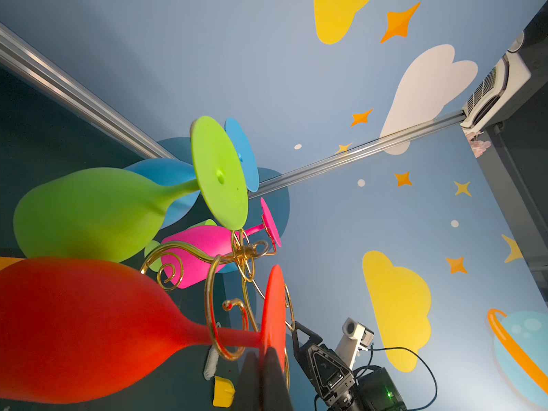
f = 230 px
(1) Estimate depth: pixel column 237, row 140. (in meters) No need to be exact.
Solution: 0.25 meters
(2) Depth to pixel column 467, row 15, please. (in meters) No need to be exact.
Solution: 0.51 meters
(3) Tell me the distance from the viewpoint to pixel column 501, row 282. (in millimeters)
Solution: 701 millimeters
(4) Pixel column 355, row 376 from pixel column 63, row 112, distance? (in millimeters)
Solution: 708 millimeters
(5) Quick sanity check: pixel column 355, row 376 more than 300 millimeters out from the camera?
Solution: yes
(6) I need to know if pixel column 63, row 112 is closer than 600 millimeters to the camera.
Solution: yes
